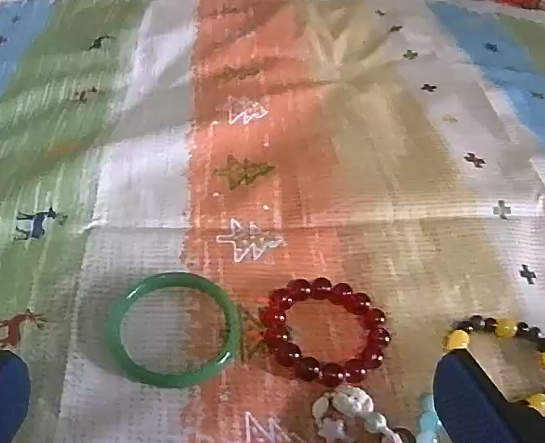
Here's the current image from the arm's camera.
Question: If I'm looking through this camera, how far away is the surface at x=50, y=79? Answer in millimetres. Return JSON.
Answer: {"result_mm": 427}

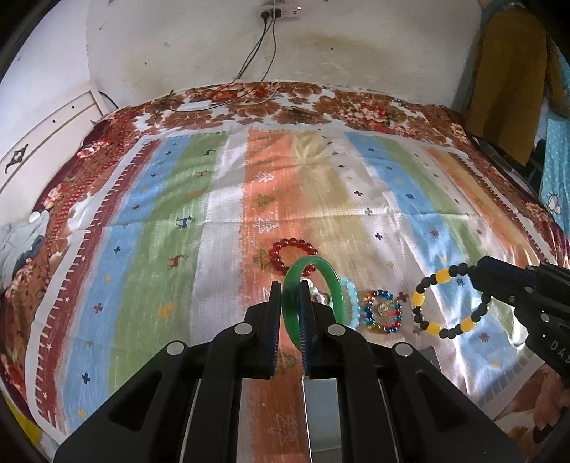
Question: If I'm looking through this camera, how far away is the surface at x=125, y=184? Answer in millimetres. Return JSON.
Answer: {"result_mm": 421}

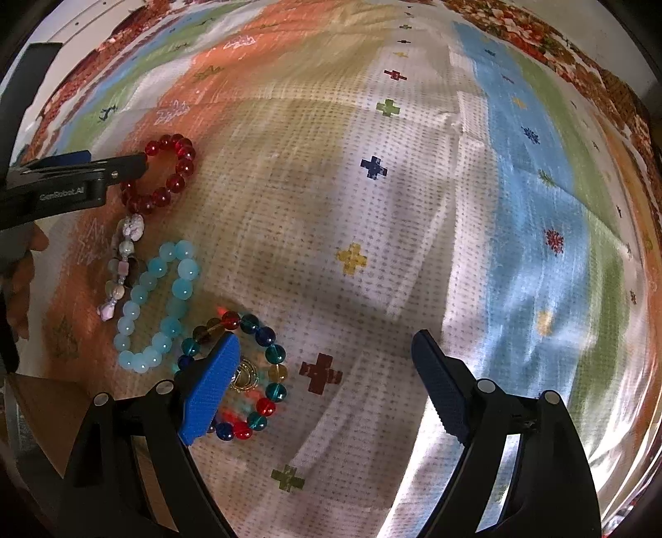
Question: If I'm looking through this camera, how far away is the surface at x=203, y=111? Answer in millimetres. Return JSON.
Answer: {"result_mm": 162}

